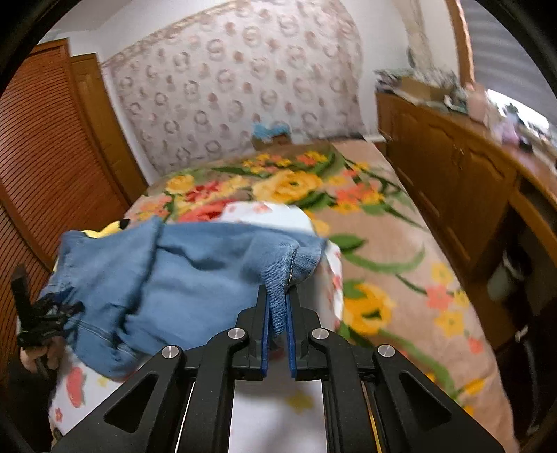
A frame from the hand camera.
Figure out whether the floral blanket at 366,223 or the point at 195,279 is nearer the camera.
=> The point at 195,279.
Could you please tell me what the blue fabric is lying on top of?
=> A white item and a floral cover
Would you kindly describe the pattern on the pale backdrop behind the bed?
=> It has rounded, darker motifs repeated across a pale background.
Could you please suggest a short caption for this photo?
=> Clothing spread out in a bedroom
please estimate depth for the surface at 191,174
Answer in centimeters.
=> 122.7 centimetres.
